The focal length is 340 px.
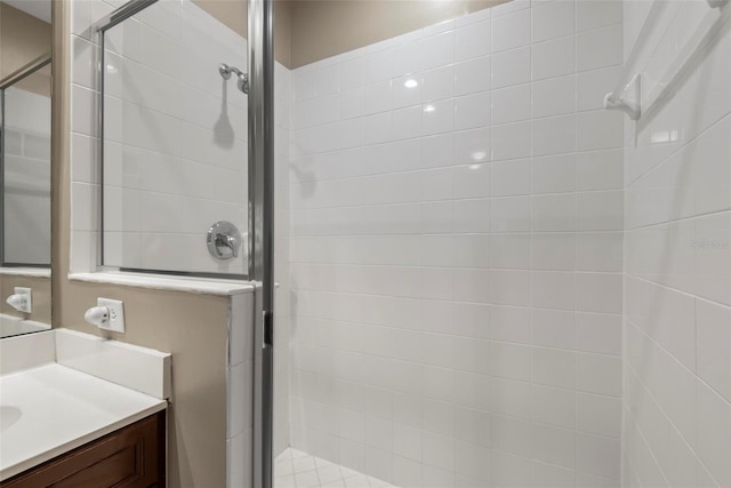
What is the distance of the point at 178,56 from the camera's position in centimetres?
113

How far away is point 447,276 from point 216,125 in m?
1.05

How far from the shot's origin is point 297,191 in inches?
71.8

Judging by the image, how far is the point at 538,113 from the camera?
4.25ft

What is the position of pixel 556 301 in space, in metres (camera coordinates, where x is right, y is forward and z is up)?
(0.72, 1.28, -0.22)

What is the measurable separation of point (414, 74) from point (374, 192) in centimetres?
56

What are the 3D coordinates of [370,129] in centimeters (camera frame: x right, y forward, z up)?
(2, 163, 55)

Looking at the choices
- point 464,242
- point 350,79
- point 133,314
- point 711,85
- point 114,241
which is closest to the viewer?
point 711,85

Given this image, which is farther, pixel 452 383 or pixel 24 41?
pixel 452 383

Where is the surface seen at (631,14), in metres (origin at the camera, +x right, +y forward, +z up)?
(0.85, 1.08, 0.73)

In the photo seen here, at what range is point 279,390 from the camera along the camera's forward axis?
5.99 ft

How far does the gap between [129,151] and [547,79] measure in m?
1.49

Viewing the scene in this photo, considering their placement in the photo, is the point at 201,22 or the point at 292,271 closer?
the point at 201,22

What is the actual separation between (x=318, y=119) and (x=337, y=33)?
1.45ft

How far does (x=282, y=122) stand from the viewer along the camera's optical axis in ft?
5.94

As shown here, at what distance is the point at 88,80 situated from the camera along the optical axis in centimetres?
106

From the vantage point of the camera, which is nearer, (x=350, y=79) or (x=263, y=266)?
(x=263, y=266)

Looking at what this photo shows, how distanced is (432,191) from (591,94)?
660mm

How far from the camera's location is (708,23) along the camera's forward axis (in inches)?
22.9

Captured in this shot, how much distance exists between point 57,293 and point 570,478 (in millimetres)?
1886

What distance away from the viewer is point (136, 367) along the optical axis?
86cm

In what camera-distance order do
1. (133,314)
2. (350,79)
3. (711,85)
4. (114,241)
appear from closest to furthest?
1. (711,85)
2. (133,314)
3. (114,241)
4. (350,79)

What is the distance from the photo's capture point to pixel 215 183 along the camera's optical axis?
1.01 meters
